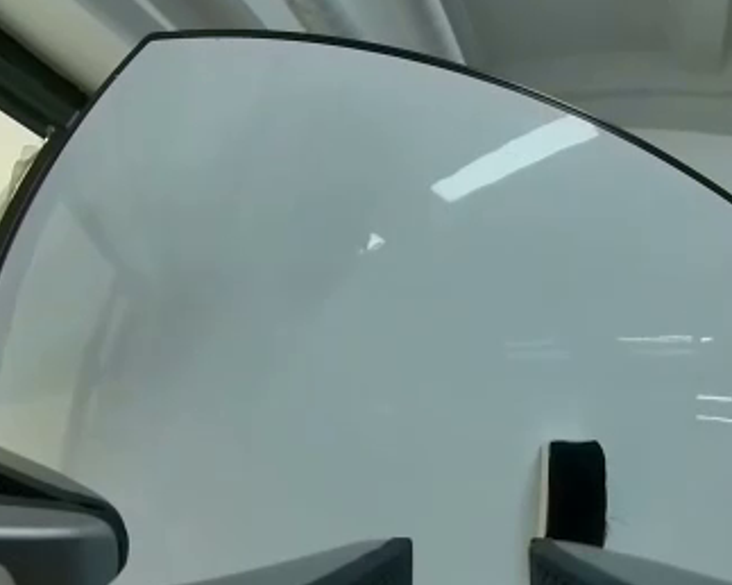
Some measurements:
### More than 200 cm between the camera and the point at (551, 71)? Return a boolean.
false

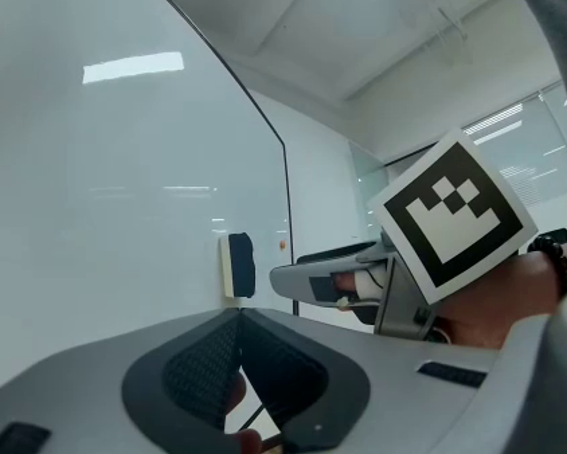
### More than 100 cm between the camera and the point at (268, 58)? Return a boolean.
true

